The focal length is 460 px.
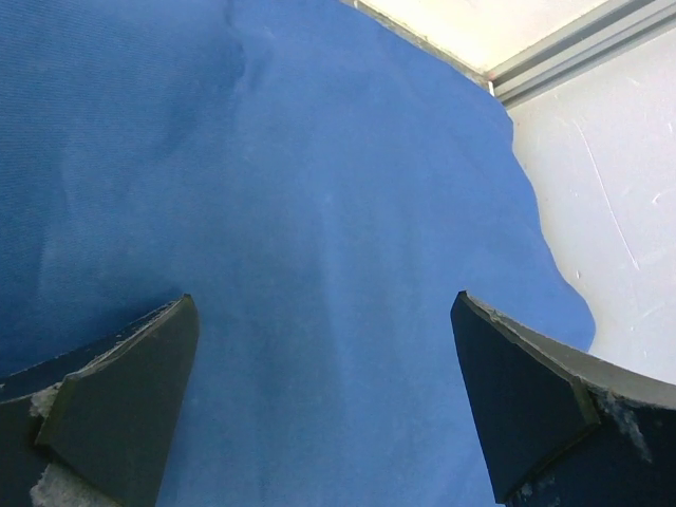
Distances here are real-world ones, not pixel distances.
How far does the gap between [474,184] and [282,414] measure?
0.205 m

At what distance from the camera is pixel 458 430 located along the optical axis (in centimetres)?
23.6

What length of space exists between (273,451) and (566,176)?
323 mm

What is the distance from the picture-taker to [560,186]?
0.377 m

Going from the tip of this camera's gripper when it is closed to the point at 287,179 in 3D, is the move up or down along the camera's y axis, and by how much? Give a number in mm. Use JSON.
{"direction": "up", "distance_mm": 52}

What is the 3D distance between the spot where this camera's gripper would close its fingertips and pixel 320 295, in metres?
0.058

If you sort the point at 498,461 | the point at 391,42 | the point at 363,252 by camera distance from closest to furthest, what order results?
the point at 498,461
the point at 363,252
the point at 391,42

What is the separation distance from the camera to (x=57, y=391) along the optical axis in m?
0.073

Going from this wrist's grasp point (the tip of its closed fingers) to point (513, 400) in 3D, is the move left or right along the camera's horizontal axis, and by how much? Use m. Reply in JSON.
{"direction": "right", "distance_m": 0.044}

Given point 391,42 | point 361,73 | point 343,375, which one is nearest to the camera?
point 343,375

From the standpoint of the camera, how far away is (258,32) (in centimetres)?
21.9

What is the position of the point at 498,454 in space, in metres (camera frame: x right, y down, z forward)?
(0.039, 0.049, 0.111)

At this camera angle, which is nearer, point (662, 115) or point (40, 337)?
point (40, 337)

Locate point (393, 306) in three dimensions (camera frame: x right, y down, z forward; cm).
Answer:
(2.8, 2.7, 23.3)

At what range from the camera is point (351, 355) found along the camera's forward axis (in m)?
0.208

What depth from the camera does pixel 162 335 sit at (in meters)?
0.115

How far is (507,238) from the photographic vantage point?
31.5 centimetres

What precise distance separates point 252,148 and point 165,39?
5.4cm

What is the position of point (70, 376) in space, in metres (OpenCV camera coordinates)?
(-0.048, 0.022, 0.080)

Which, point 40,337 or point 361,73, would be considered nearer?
point 40,337

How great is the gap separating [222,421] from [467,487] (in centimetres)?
14.2

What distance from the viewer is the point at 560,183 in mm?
378

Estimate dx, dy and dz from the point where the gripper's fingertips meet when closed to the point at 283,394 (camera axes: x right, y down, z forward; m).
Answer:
(-0.017, 0.039, 0.033)

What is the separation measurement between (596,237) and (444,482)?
231mm

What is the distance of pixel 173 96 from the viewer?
0.178m

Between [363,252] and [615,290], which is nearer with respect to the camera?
[363,252]

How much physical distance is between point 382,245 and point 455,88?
0.502 feet
